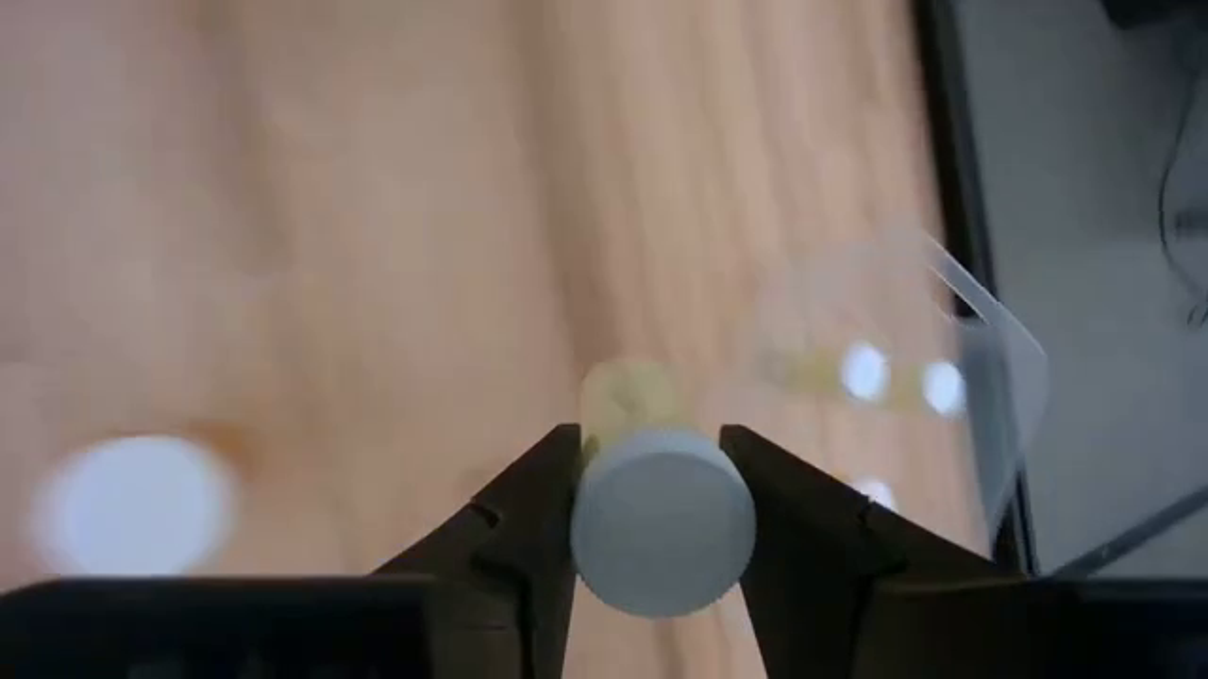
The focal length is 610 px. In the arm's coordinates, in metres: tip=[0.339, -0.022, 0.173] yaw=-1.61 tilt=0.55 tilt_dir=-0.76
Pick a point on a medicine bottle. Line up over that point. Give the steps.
Medicine bottle: pixel (661, 513)
Where the gripper would land: (475, 400)
Error right in the image ≈ -0.012 m (measured parallel to the ground, though from here the point appears right of the landing spot)
Error up in the image ≈ -0.004 m
Image right, in the arm's axes = (cos(yaw), sin(yaw)) = (cos(-1.61), sin(-1.61)) = (-0.039, -0.999)
Image up, in the arm's axes = (-sin(yaw), cos(yaw)) = (0.999, -0.039)
Move = error right × image right + error up × image up = -0.012 × (-0.039, -0.999) + (-0.004) × (0.999, -0.039) = (-0.004, 0.012) m
Target = tip + move = (0.339, -0.022) + (-0.004, 0.012) = (0.335, -0.010) m
Distance to move = √((-0.004)² + 0.012²) = 0.013 m
Lined up to begin with (within 0.02 m)? 0.013 < 0.02, so yes
